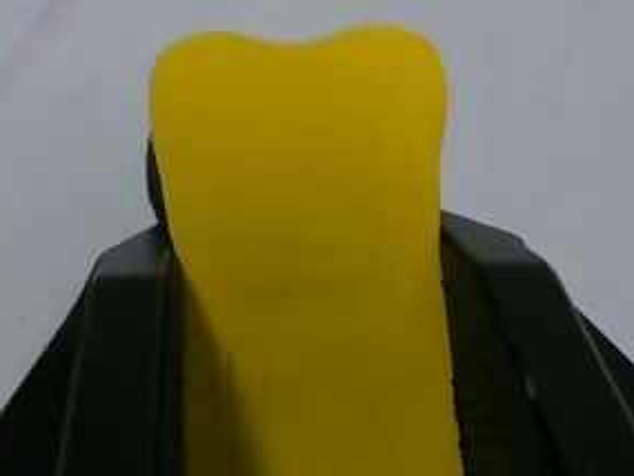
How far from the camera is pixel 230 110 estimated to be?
0.295 ft

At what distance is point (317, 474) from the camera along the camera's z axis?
0.081m

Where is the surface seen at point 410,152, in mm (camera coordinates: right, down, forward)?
(9, -9, 92)

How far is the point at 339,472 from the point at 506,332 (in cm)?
2.0

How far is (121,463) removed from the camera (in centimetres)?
6.2

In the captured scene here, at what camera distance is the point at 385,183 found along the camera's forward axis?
0.090 m

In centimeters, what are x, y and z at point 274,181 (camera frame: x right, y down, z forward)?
(-0.4, -0.6, 8.9)

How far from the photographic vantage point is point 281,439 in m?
0.082

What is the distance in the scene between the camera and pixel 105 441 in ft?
0.206

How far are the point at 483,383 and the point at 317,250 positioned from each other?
0.066ft

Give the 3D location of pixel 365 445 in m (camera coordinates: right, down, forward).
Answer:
(0.004, 0.019, 0.082)

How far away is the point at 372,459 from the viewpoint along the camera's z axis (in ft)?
0.268

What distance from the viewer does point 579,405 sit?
0.069m

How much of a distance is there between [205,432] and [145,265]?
0.054ft

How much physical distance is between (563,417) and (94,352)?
36mm

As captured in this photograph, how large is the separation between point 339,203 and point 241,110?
0.046ft

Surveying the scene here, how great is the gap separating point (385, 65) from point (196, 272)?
0.030 metres

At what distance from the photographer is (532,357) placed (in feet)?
0.237
